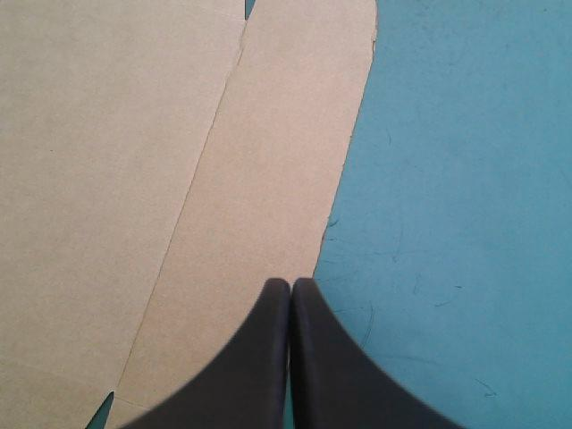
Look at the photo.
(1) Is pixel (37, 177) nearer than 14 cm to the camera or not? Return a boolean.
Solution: False
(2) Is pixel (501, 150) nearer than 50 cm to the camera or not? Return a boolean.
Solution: True
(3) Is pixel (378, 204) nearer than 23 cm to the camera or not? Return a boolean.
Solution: False
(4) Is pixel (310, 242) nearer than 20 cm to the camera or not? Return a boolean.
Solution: False
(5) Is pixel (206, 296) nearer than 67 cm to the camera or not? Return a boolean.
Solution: True
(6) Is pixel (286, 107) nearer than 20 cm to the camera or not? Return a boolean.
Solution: False
